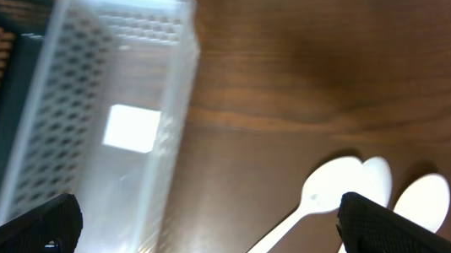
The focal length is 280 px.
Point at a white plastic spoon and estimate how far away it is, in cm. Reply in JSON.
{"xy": [421, 206], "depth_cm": 24.6}
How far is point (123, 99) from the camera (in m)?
0.311
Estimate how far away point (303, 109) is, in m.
0.277
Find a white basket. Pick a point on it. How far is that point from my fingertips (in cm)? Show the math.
Where the fingertips would meet: pixel (203, 215), depth ≈ 9.5 cm
White basket: pixel (95, 151), depth ≈ 30.8 cm
Ahead = object depth - fingertip depth = 30.8 - 9.5 = 21.3 cm
Right of the fingertips ≈ -12.3 cm
Down from the fingertips ≈ 0.6 cm
Total distance = √(ahead² + right² + down²) = √(21.3² + (-12.3)² + 0.6²) = 24.6 cm
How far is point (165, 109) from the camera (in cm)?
26.2
